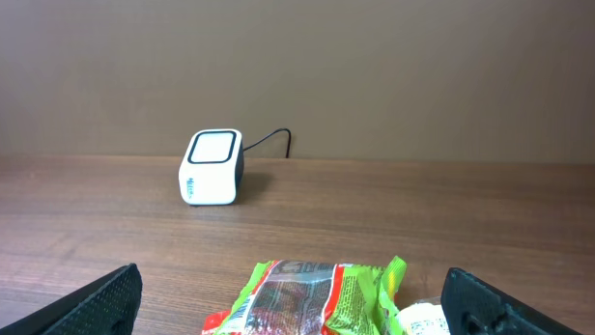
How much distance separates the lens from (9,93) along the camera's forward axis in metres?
0.684

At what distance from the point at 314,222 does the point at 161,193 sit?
279mm

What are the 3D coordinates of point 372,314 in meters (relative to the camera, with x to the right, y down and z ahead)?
(0.059, 0.117, 0.249)

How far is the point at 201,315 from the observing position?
308 mm

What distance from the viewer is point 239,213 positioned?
47.2 cm

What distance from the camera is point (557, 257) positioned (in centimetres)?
36.2

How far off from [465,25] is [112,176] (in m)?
0.688

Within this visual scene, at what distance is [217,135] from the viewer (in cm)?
54.0

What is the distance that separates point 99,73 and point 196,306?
0.550 m

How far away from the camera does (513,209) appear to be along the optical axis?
0.452m

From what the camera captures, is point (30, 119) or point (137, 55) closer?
point (137, 55)

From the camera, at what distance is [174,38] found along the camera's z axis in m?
0.576

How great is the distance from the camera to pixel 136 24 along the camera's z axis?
574 mm

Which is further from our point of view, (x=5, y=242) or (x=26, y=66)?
(x=26, y=66)

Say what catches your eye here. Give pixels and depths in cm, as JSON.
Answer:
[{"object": "scanner", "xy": [214, 167], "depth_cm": 47.9}, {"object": "green bag", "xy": [314, 302], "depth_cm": 25.1}]

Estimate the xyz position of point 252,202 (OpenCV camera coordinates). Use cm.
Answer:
(-7.2, 5.6, 50.0)

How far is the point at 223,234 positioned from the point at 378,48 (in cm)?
39.3

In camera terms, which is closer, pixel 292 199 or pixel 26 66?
pixel 292 199
